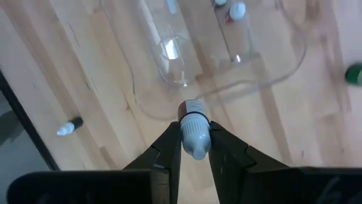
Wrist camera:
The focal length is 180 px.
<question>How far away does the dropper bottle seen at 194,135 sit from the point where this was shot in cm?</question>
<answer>9.5</answer>
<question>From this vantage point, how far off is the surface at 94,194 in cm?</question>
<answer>3.6</answer>
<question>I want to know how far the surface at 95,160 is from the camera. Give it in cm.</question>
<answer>33.7</answer>
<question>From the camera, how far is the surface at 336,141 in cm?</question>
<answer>28.7</answer>
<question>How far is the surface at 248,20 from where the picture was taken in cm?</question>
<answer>25.4</answer>
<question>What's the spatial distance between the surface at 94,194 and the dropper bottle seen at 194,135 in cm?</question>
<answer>6.4</answer>
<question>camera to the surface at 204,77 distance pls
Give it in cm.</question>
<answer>28.1</answer>
